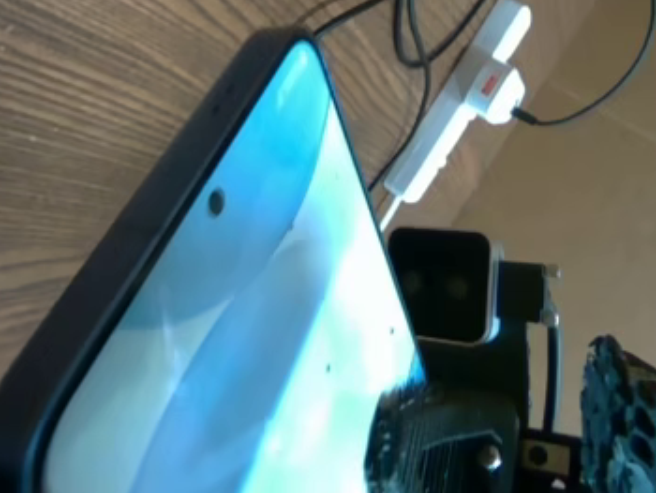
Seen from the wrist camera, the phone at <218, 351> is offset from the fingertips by 0.7 inches to the left.
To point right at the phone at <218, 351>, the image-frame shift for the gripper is up.
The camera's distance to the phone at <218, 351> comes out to 3.1 inches.
